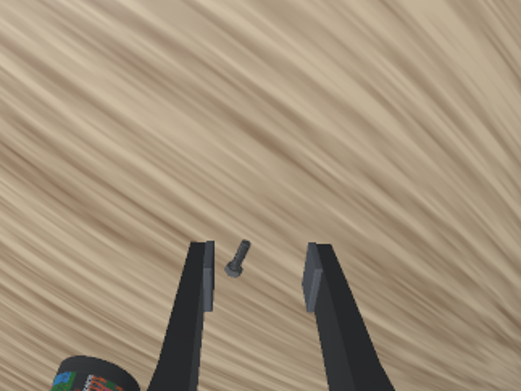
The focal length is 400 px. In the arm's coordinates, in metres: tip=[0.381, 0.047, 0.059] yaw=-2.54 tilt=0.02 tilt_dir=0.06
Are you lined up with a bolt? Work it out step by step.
Bolt: pixel (237, 259)
Spot straight below the gripper: (256, 180)
Gap right in the image ~ -0.008 m
Gap up in the image ~ -0.040 m
Image right, in the arm's axes = (cos(yaw), sin(yaw)) = (cos(-2.54), sin(-2.54)) = (-0.824, -0.566)
Image up, in the arm's axes = (-sin(yaw), cos(yaw)) = (0.566, -0.824)
Move = gap right * image right + gap up * image up = -0.008 * (-0.824, -0.566) + (-0.040) * (0.566, -0.824) = (-0.016, 0.037) m
Target = tip + move = (0.381, 0.047) + (-0.016, 0.037) = (0.365, 0.084) m
Distance to move = sqrt((-0.016)**2 + 0.037**2) = 0.040 m
Lined up (within 0.02 m)? 0.040 >= 0.02, so no
